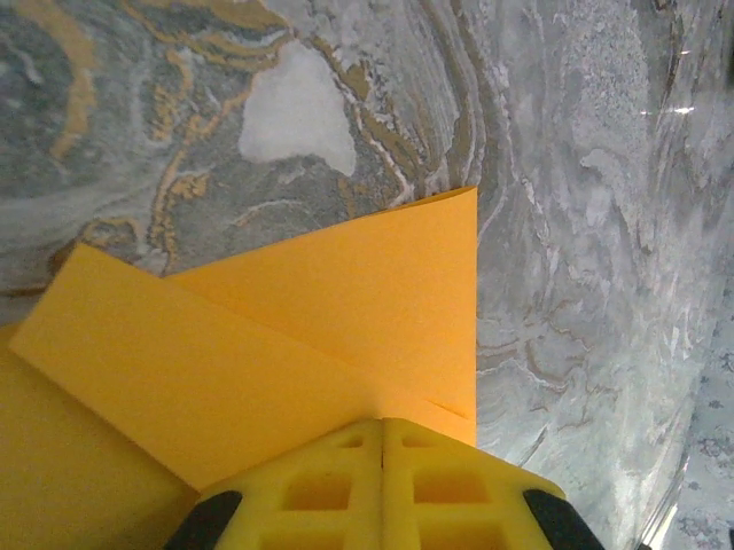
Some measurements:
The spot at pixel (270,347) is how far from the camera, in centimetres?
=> The depth is 7.0 centimeters.
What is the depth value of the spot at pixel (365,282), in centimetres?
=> About 8.2 centimeters.
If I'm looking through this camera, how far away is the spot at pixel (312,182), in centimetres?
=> Its depth is about 7.1 centimeters.
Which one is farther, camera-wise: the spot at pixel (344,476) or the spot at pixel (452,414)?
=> The spot at pixel (452,414) is the more distant one.
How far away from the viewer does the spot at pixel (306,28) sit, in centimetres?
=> About 6.4 centimeters.
